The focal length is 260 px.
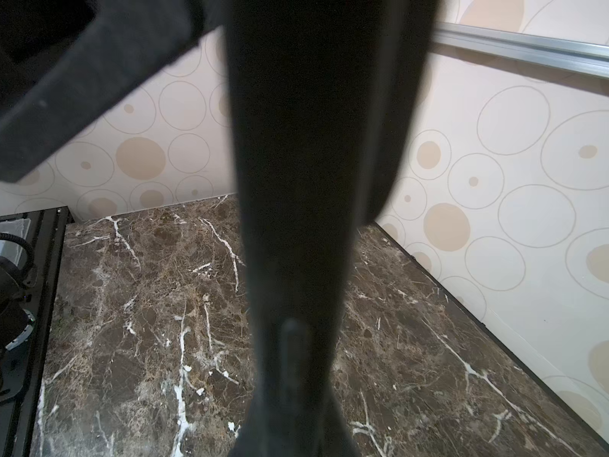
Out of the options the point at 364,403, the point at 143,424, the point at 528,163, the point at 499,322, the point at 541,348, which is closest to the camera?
the point at 143,424

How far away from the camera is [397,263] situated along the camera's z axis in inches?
24.59

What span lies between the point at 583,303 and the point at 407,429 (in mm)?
339

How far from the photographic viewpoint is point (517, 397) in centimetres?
43.8

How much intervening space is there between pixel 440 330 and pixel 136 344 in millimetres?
537

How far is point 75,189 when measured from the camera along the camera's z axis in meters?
0.57

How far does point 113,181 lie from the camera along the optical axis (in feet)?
1.98

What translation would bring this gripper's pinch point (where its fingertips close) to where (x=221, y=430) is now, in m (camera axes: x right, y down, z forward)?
(-0.105, 0.199, 0.240)

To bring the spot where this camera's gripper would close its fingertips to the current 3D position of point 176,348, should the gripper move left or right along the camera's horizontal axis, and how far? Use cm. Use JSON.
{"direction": "left", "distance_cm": 19.8}

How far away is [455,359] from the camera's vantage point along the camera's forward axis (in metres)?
0.47

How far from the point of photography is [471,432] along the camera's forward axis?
0.39 meters

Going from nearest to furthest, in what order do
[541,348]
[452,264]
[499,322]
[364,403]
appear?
[364,403] < [541,348] < [499,322] < [452,264]

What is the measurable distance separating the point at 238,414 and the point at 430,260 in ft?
1.72

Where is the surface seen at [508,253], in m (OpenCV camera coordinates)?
(0.385, 0.044, 0.503)

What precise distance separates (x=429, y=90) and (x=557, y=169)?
0.892 feet

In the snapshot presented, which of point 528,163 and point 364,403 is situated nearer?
point 364,403

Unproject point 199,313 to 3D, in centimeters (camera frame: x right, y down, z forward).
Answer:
(-18.7, 14.1, 44.5)

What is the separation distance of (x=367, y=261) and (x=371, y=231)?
0.373ft

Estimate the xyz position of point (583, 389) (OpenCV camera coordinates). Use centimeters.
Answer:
(46.3, 25.2, 44.9)

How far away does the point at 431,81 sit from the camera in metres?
0.55

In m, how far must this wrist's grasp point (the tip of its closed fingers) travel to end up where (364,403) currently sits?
0.37

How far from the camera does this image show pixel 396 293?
55.6cm

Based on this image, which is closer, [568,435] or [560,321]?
[568,435]

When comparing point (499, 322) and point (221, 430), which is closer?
point (221, 430)

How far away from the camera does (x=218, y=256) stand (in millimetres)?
548

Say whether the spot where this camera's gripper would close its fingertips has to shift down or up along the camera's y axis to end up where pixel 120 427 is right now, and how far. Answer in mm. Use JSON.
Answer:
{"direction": "down", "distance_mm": 188}

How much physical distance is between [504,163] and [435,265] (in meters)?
0.25
